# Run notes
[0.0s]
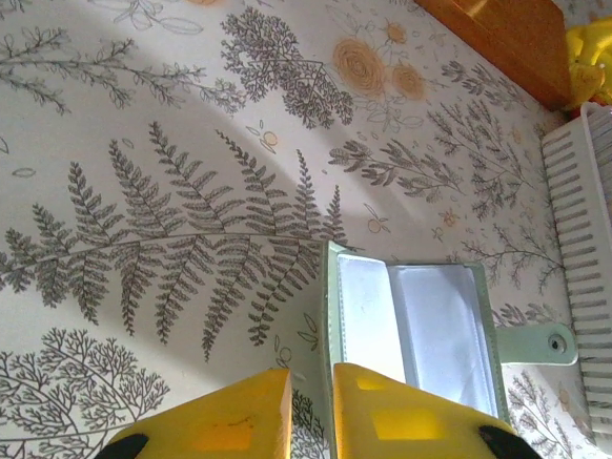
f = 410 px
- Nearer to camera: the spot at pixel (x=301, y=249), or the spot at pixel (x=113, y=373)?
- the spot at pixel (x=113, y=373)
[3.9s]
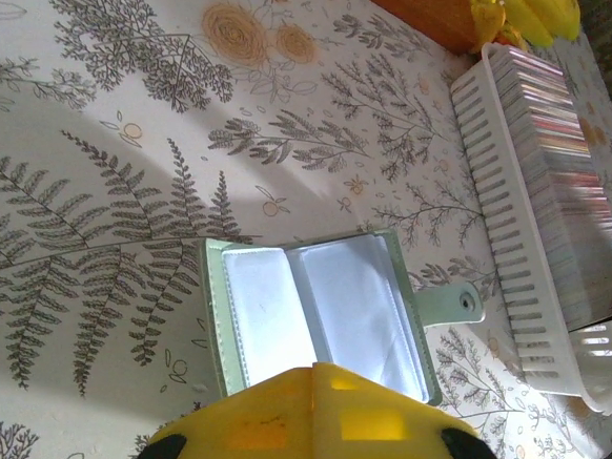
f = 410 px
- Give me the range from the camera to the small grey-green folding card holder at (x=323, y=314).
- ~20 centimetres
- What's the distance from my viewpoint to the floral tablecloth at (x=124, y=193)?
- ~17 centimetres
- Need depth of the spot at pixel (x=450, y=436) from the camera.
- ~6 centimetres
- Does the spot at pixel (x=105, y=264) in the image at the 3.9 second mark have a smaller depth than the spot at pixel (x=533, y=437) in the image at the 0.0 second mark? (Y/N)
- Y
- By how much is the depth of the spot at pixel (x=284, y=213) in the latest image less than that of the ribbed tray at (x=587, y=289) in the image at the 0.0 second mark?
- 8 centimetres
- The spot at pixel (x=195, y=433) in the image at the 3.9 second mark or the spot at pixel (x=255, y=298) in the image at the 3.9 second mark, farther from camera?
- the spot at pixel (x=255, y=298) in the image at the 3.9 second mark
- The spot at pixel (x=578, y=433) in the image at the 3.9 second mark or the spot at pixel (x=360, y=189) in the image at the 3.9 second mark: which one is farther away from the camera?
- the spot at pixel (x=578, y=433) in the image at the 3.9 second mark
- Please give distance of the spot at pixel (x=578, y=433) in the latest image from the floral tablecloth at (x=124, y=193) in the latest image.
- ~36 centimetres
